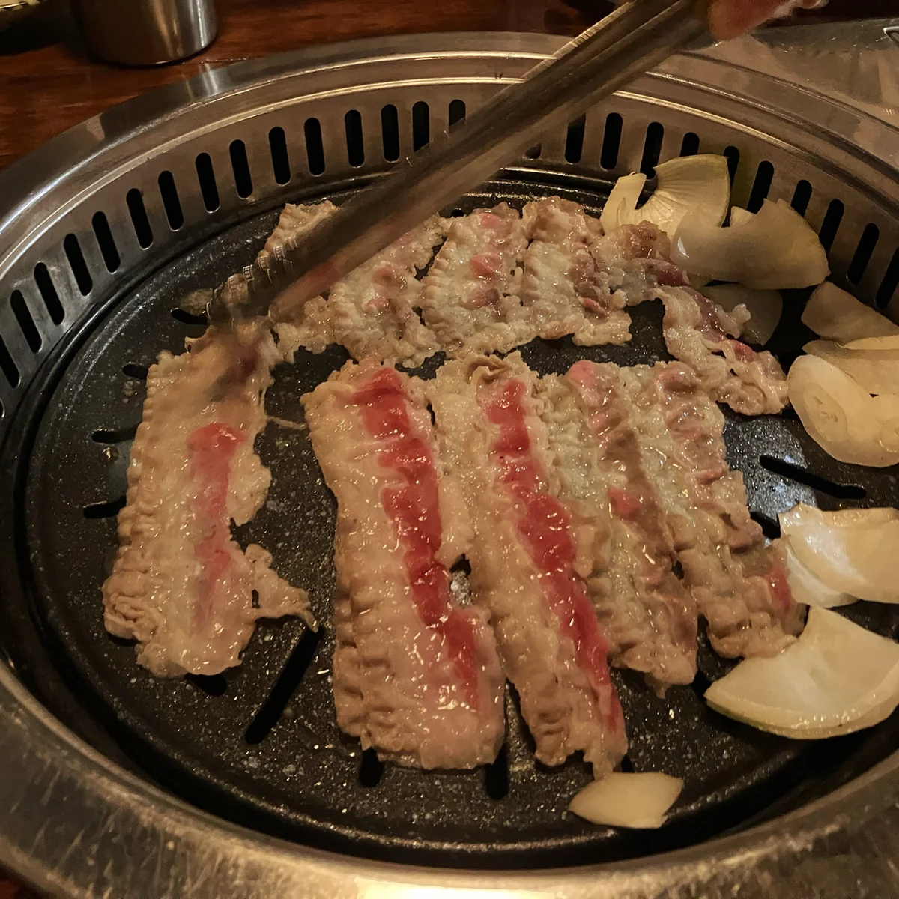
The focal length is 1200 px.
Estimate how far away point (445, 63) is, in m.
0.506
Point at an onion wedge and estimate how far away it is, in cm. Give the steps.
Pixel: (754, 250)
Edge pixels: (671, 246), (826, 253)
Span in the image = sqrt((826 - 671)^2 + (253 - 246)^2) = 155 px
Actual span ≈ 6.0 cm
Distance from the camera = focal length * actual span / span in the image = 1200 * 6.0 / 155 = 46.5 cm
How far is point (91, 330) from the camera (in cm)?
45.4
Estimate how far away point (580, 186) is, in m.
0.514
